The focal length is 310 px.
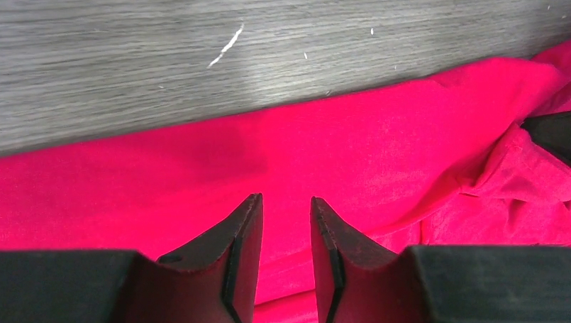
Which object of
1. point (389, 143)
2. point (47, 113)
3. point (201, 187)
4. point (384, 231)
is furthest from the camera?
point (384, 231)

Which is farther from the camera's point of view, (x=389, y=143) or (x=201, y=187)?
(x=389, y=143)

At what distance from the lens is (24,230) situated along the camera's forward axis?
0.140m

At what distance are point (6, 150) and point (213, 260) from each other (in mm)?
120

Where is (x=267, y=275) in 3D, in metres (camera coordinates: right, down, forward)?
(-0.012, 0.075, 0.201)

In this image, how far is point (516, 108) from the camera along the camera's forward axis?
0.731ft

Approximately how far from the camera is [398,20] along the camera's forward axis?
6.89 inches

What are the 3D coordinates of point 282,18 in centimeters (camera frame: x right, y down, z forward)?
(-0.1, -7.0, 15.1)

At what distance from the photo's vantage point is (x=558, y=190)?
0.265m

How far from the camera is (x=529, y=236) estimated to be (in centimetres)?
30.7

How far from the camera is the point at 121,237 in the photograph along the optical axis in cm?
15.7

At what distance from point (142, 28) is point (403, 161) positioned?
0.170m

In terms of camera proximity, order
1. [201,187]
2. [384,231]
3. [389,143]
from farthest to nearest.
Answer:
[384,231] → [389,143] → [201,187]

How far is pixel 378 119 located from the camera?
184 millimetres

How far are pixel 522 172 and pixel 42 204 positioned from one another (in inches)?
12.57

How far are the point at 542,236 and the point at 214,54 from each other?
0.374m

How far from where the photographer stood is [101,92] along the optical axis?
0.440 ft

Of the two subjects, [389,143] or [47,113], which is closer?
[47,113]

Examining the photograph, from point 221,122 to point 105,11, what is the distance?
2.58 inches

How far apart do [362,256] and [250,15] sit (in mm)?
122

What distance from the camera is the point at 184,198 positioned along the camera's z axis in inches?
6.37

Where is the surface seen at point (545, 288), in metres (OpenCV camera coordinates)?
(0.027, 0.013, 0.031)

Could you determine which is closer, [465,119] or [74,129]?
[74,129]
